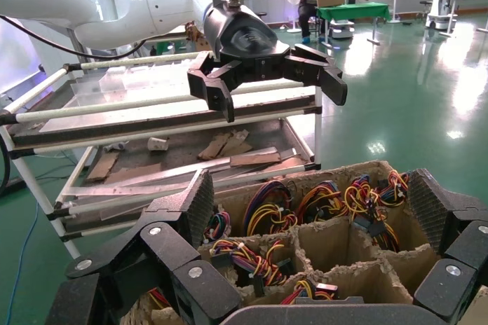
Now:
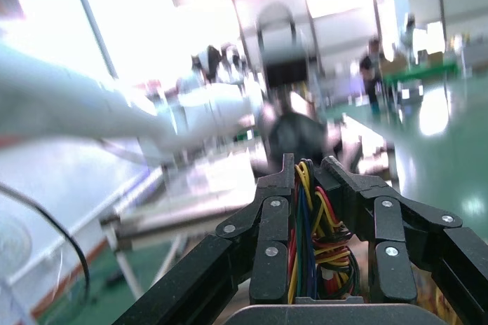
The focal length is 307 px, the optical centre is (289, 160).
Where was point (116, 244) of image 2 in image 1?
[12, 147]
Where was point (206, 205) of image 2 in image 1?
[124, 115]
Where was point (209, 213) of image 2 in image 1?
[129, 124]
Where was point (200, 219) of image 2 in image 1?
[118, 128]
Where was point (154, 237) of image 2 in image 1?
[62, 143]
